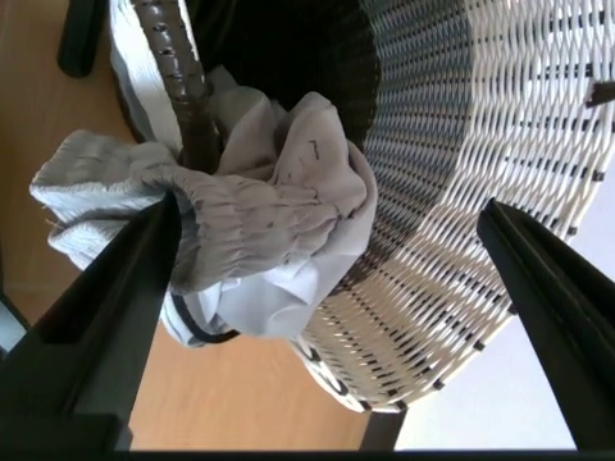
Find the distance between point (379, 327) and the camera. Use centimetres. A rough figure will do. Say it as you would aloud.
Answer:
forty-four centimetres
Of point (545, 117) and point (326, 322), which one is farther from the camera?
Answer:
point (326, 322)
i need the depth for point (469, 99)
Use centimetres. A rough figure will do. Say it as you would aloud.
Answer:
forty-five centimetres
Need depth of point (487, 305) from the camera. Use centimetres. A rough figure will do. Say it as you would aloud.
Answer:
thirty-eight centimetres
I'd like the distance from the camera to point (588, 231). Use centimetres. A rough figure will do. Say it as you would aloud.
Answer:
sixty-seven centimetres
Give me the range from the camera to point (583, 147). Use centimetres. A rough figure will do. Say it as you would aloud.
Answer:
thirty-six centimetres
